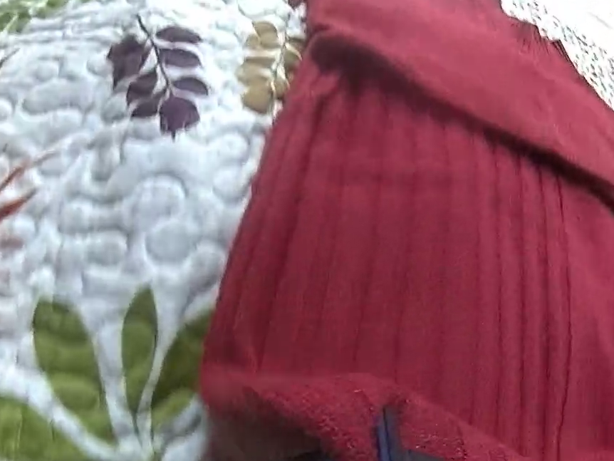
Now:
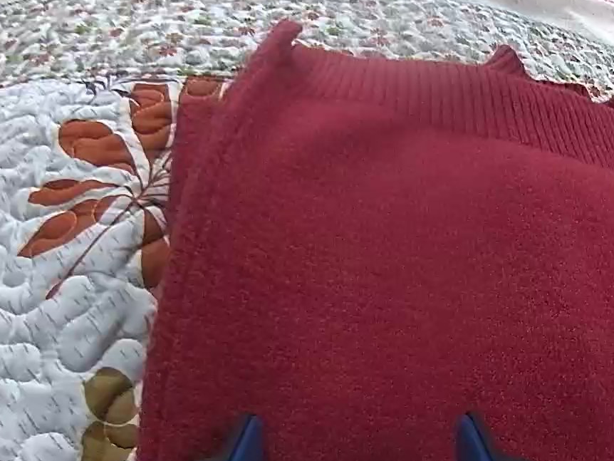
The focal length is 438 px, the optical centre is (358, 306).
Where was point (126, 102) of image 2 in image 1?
out of view
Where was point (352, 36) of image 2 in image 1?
out of view
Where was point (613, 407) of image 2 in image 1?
[517, 130]
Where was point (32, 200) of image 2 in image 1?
out of view
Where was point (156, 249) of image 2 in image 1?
out of view
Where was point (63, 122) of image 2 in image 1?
out of view
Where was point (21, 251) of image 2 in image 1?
out of view
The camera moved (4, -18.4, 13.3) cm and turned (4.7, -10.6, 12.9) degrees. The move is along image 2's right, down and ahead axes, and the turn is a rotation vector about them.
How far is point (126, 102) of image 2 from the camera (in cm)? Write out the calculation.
Same point in image 1: out of view, so can't triangulate
Estimated depth ≈ 20.3 cm
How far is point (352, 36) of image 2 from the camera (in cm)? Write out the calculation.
Same point in image 1: out of view, so can't triangulate
Estimated depth ≈ 27.6 cm
